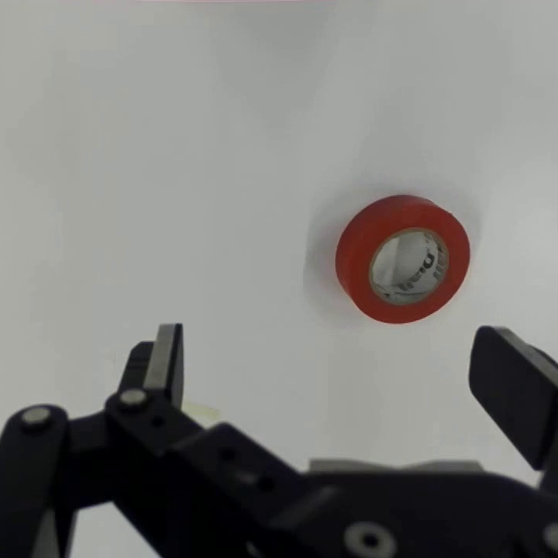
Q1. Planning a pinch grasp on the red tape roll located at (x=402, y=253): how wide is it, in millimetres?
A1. Maybe 64 millimetres.

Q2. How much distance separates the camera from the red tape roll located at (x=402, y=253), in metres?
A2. Around 0.285 metres.

